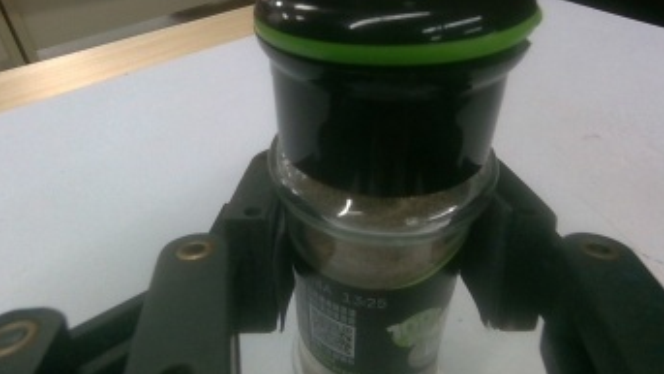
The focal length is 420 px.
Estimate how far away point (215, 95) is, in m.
0.264
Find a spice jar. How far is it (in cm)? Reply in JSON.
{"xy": [395, 43], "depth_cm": 4.6}
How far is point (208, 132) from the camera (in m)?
0.235
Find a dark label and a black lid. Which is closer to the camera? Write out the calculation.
Dark label: pixel (368, 330), depth ≈ 7.6 cm
Black lid: pixel (450, 12), depth ≈ 4.7 cm
Comparison: 4.7 < 7.6
Closer to the camera: black lid
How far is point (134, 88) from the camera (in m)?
0.267
